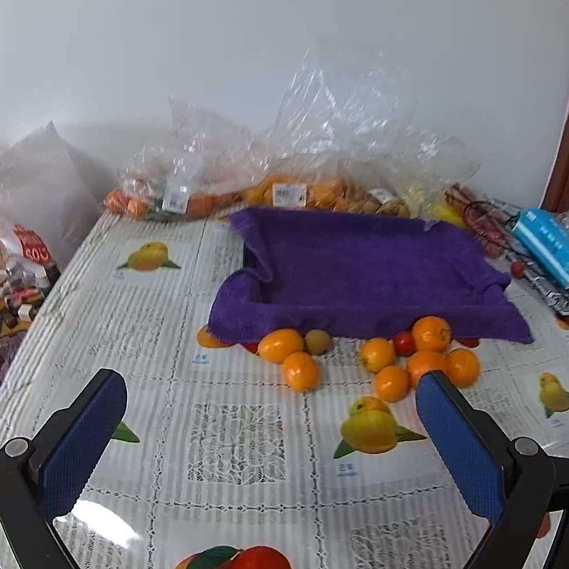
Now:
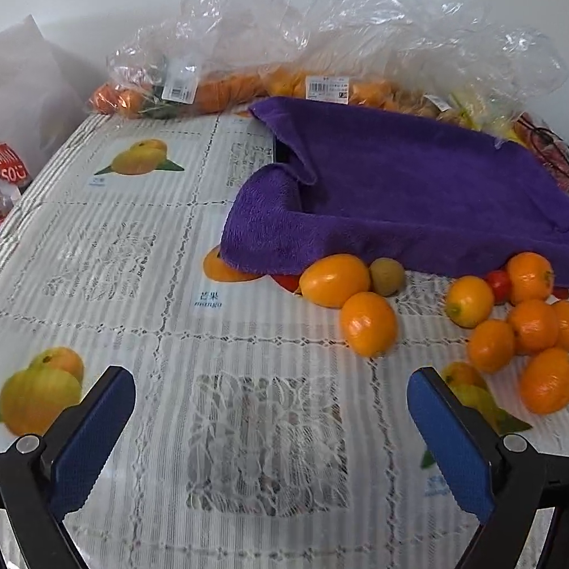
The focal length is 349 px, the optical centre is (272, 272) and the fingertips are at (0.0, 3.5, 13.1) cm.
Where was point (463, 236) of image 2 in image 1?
[373, 311]
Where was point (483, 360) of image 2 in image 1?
[384, 394]
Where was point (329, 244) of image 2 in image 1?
[276, 323]
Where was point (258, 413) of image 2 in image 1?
[231, 425]
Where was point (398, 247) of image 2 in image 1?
[326, 322]
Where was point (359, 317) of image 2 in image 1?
[293, 368]
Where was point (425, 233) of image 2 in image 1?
[343, 312]
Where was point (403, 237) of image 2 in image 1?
[328, 316]
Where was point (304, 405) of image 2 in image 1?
[260, 421]
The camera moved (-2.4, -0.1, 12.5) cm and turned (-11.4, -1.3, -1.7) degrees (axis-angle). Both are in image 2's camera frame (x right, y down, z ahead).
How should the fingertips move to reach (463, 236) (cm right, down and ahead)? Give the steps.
Same point in image 1: (373, 311)
Lens distortion: too large to triangulate
Depth ≈ 21.6 cm
Right of the camera ≈ 13.3 cm
Down from the camera ≈ -2.6 cm
Offset = (right, down, depth) − fingertips = (13.3, -2.6, 21.6) − (0.0, 3.5, 13.1) = (13.3, -6.1, 8.5) cm
Between the fingers? no
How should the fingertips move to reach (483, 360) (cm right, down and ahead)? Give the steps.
Same point in image 1: (384, 394)
Lens distortion: too large to triangulate
Depth ≈ 17.9 cm
Right of the camera ≈ 12.8 cm
Down from the camera ≈ 5.3 cm
Offset = (right, down, depth) − fingertips = (12.8, 5.3, 17.9) − (0.0, 3.5, 13.1) = (12.8, 1.8, 4.8) cm
Between the fingers? no
